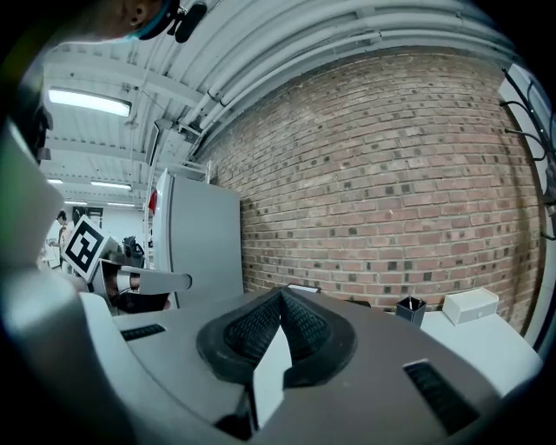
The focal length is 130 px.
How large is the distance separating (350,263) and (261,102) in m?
1.576

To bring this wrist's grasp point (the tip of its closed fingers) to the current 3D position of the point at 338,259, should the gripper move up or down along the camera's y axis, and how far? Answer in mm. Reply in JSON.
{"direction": "down", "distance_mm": 137}

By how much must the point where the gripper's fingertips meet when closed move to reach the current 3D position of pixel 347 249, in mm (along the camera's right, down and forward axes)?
(338, 80, 502)

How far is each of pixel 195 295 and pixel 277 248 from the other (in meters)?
0.586

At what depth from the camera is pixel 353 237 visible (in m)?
0.595

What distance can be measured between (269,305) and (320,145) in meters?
0.844

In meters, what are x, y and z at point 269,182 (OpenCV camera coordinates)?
(-0.080, -0.290, 0.909)

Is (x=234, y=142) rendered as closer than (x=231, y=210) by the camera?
No

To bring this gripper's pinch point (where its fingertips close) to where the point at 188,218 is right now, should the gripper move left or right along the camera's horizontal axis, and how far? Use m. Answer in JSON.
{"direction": "left", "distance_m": 0.519}

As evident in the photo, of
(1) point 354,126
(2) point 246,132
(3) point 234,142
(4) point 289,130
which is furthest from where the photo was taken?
(3) point 234,142

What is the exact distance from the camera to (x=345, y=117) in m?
0.610

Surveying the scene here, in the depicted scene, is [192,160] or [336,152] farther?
[192,160]

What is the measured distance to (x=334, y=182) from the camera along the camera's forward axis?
654mm

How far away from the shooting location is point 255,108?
107.5 centimetres

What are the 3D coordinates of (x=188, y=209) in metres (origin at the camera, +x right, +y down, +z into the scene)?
(-0.528, -0.072, 0.653)

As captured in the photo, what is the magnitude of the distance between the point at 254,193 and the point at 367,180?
30.41 inches

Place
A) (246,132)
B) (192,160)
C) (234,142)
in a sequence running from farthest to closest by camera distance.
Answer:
(192,160), (234,142), (246,132)

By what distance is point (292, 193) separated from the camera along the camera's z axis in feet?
2.632

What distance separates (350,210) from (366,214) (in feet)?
0.255

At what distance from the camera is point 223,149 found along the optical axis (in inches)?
52.76

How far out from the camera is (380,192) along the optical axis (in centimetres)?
52.7

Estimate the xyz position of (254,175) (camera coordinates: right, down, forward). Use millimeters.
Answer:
(-207, -379, 1000)

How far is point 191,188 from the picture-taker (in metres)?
0.673

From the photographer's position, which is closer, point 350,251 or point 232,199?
point 350,251

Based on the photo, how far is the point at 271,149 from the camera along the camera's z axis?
917 millimetres

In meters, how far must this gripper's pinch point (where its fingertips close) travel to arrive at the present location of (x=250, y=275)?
0.981

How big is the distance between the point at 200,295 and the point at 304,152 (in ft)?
3.567
